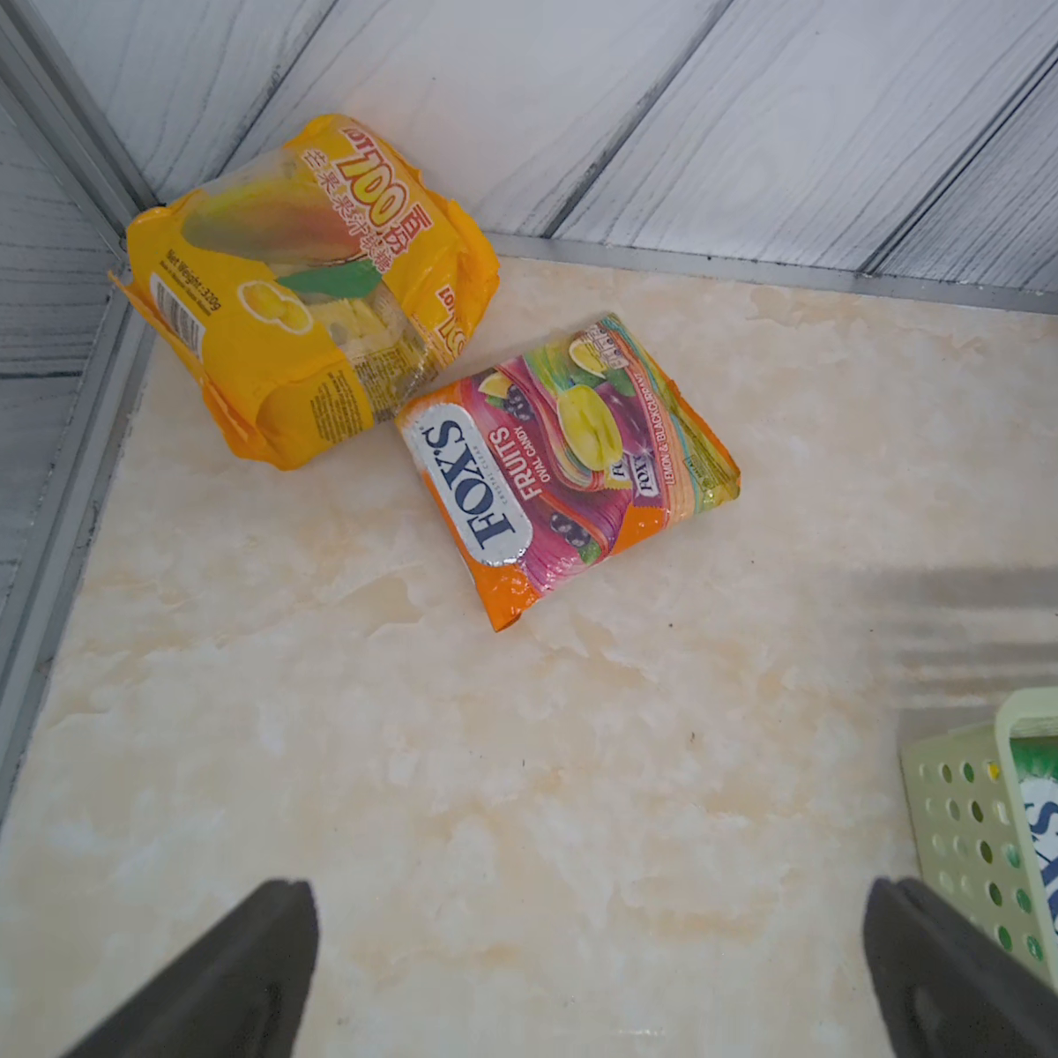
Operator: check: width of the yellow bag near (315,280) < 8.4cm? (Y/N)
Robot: N
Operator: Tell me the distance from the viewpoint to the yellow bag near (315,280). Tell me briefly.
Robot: The yellow bag near (315,280) sits about 30.9cm away.
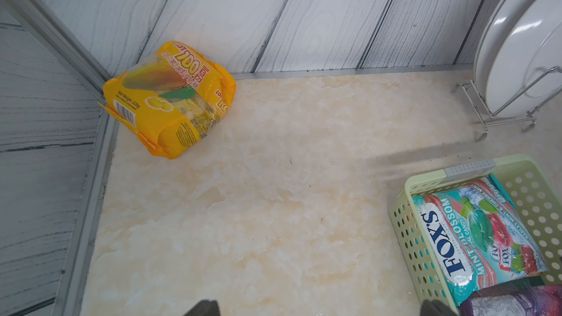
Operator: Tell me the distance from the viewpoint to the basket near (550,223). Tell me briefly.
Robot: The basket near (550,223) sits about 29.7cm away.
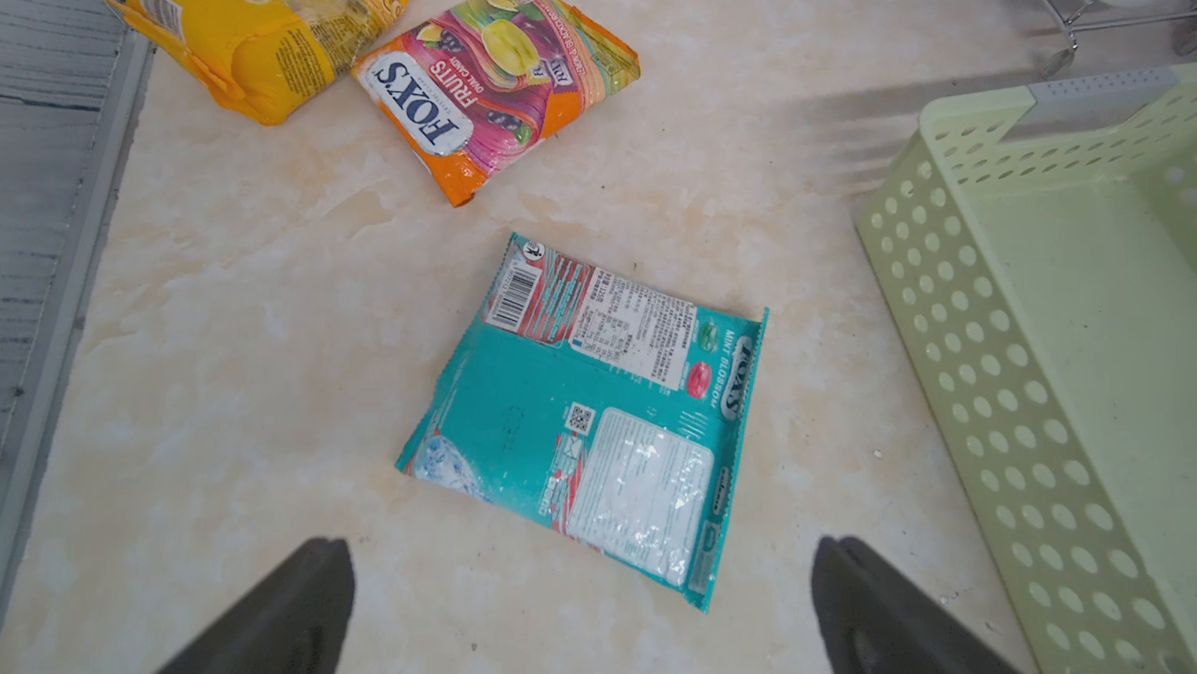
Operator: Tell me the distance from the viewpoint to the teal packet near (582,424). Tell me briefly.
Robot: The teal packet near (582,424) sits about 25.1cm away.
